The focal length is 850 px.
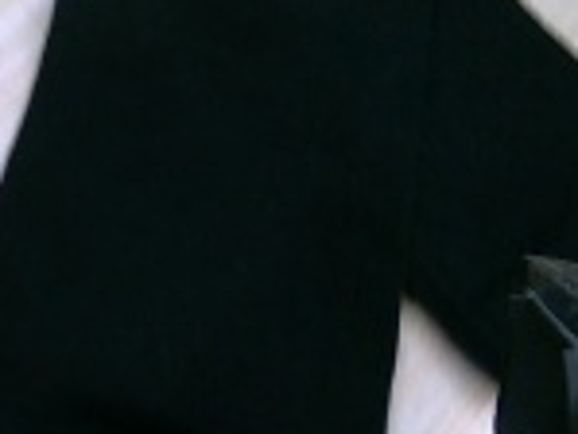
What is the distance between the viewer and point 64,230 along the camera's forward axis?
16.5 centimetres

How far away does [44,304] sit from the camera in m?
0.157

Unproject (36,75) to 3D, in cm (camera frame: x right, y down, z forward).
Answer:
(-5.5, -3.1, 17.8)

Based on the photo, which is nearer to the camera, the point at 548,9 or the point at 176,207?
the point at 176,207

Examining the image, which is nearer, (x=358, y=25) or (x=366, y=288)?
(x=366, y=288)

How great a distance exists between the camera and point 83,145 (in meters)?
0.174

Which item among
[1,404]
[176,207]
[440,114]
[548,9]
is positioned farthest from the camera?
[548,9]

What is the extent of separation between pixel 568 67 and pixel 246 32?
0.248 feet

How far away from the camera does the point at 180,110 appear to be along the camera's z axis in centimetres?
18.3

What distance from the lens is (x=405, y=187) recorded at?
0.189 metres

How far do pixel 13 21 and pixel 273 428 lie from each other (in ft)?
0.343

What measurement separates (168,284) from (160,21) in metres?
0.063

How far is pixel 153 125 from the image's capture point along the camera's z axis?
0.180 m

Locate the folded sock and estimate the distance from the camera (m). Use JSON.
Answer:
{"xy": [219, 242], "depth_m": 0.173}

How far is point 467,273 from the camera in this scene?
0.184 m

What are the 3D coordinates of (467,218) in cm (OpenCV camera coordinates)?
(3.6, 0.1, 19.0)

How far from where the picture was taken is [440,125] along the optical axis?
0.650 feet

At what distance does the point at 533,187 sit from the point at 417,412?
0.193ft
